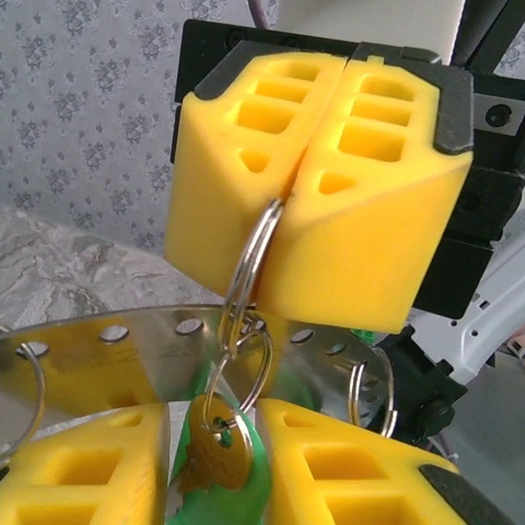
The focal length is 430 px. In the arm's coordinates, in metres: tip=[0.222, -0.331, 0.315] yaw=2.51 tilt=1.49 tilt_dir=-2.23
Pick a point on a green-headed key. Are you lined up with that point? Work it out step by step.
Green-headed key: pixel (212, 447)
Where the gripper would land if lowered straight down: (211, 424)
Offset right in the picture ≈ -0.002 m
Offset up in the picture ≈ -0.011 m
Picture right, in the arm's axes = (cos(yaw), sin(yaw)) = (cos(2.51), sin(2.51)) = (-0.807, 0.590)
Picture up, in the arm's axes = (-sin(yaw), cos(yaw)) = (-0.590, -0.807)
Move = offset right * picture right + offset up * picture up = -0.002 * (-0.807, 0.590) + (-0.011) * (-0.590, -0.807) = (0.008, 0.008) m
Target = tip + move = (0.222, -0.331) + (0.008, 0.008) = (0.230, -0.323) m
Length of the move = sqrt(0.008^2 + 0.008^2) = 0.011 m
Lined up (within 0.02 m)? 0.011 < 0.02, so yes
